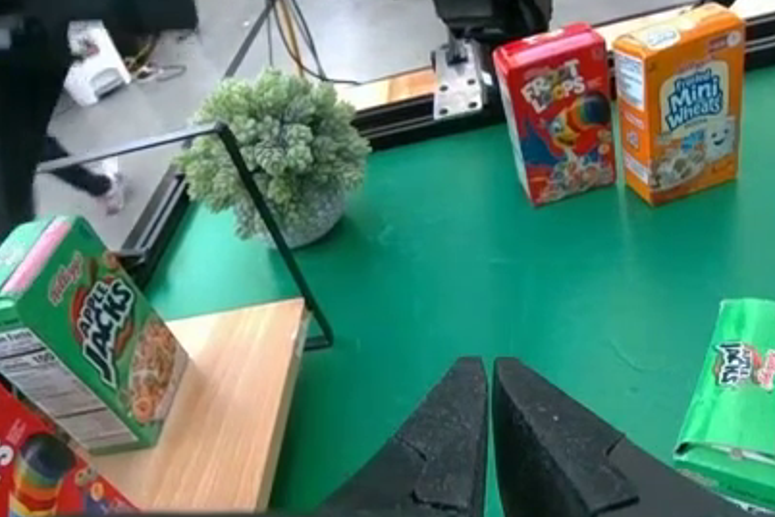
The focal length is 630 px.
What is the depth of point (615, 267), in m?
0.434
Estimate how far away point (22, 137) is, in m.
0.273
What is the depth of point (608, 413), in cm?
35.1
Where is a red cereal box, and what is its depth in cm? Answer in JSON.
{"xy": [552, 68], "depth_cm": 43.5}
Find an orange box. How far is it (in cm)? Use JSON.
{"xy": [681, 53], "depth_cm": 39.8}
